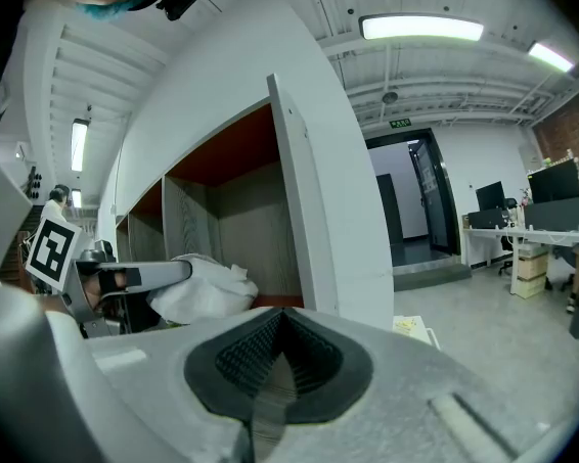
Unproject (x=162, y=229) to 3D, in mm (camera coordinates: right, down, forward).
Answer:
(-454, -8, 460)

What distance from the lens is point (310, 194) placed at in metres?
0.173

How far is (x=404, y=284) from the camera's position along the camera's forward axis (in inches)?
83.97

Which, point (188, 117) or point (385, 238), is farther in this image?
point (188, 117)

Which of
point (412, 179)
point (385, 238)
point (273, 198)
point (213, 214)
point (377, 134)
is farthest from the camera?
point (412, 179)

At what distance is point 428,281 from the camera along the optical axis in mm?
1947

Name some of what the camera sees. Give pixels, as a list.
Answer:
- tissue pack (206, 286)

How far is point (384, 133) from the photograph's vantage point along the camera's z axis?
2193 mm

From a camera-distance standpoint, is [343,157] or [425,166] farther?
[425,166]

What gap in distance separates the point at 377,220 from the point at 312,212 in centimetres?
12.5

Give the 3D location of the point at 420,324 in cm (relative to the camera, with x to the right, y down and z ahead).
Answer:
(67.8, 47.7, 58.1)

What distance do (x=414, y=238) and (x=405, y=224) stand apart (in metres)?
0.388

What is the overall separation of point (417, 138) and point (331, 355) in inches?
146.81

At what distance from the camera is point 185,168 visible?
23.7 centimetres

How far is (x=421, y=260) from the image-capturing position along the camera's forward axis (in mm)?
2242

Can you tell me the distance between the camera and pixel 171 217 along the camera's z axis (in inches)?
9.71

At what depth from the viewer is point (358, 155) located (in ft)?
0.757

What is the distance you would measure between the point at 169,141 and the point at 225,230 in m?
0.494
